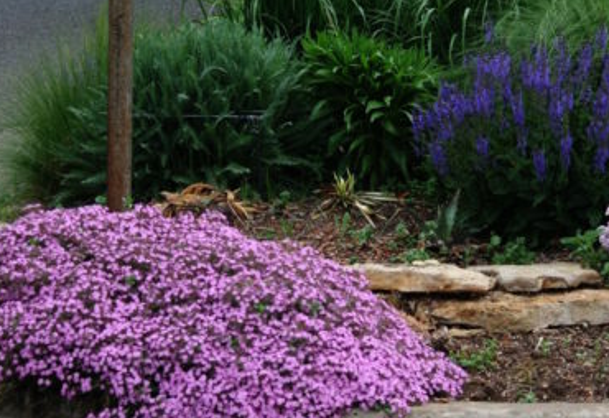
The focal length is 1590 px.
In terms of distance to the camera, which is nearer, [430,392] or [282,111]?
[430,392]

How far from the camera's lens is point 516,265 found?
544 centimetres

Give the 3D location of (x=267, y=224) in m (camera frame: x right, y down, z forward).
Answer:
(-0.14, 0.06, 6.03)

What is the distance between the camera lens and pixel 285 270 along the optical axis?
4861 millimetres

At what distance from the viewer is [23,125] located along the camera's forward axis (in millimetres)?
6616

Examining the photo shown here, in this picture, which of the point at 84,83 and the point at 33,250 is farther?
the point at 84,83

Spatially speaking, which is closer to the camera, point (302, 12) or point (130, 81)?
point (130, 81)

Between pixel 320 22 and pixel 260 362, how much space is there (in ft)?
9.59

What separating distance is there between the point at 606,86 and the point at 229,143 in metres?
1.47

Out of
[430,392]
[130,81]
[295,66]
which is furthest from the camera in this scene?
[295,66]

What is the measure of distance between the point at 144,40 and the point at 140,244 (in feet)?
5.76

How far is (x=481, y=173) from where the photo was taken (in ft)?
19.1

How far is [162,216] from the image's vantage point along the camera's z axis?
5376 mm

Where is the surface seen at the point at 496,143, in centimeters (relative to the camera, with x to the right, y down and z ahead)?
(69, -23, 574)

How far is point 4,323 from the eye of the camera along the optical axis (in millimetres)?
4613

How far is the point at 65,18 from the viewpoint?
1158 cm

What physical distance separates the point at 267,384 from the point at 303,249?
0.82 meters

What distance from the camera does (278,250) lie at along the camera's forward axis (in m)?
5.03

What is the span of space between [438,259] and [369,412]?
136cm

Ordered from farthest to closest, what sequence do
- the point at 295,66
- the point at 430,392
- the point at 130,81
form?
the point at 295,66, the point at 130,81, the point at 430,392

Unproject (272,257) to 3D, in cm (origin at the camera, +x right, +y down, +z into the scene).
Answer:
(-10, 15, 495)

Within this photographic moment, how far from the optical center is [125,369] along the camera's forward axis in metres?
4.43

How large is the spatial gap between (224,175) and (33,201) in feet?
2.57
